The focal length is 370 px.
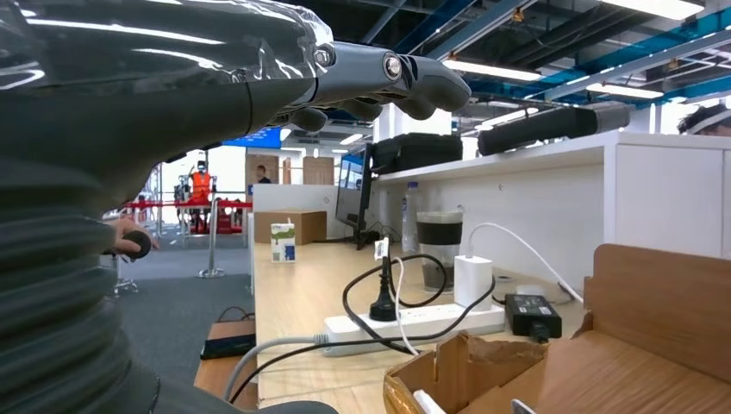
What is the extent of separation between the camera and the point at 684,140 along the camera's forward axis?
415mm
